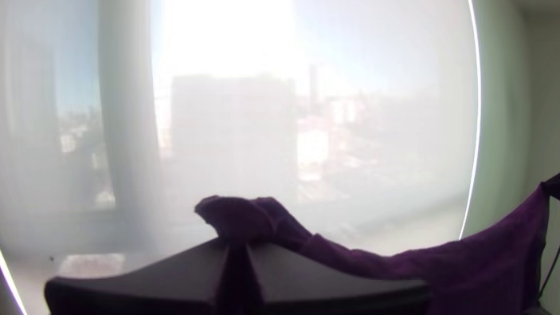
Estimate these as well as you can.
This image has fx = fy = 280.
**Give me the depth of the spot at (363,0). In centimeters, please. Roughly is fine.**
69

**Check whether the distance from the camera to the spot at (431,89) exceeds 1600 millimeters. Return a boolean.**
false

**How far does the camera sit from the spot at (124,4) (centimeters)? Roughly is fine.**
50

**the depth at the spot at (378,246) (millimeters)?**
890

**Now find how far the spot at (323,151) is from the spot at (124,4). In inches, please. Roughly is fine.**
25

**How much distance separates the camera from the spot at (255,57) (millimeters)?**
629

